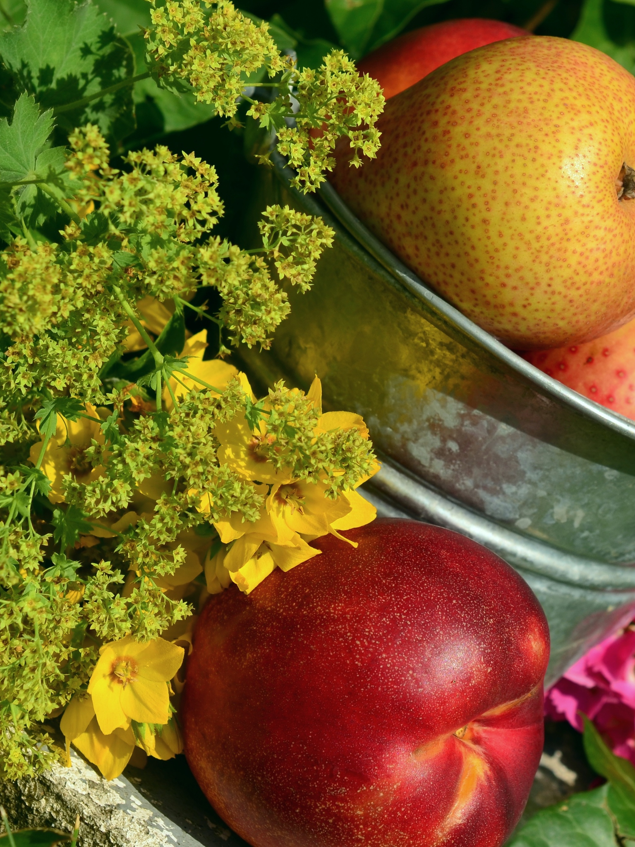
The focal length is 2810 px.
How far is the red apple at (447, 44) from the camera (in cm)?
60.7
